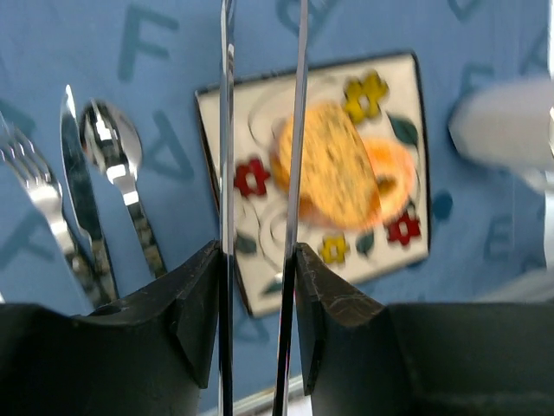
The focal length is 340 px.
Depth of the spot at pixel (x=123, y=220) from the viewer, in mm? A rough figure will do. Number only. 281
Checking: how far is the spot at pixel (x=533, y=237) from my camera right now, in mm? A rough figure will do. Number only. 439
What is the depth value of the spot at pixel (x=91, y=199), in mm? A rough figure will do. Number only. 270
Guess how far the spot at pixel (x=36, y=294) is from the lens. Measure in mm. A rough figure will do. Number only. 274
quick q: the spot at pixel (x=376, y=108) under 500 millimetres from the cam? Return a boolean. True
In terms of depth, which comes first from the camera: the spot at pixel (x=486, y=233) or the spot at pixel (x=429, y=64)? spot at pixel (x=429, y=64)
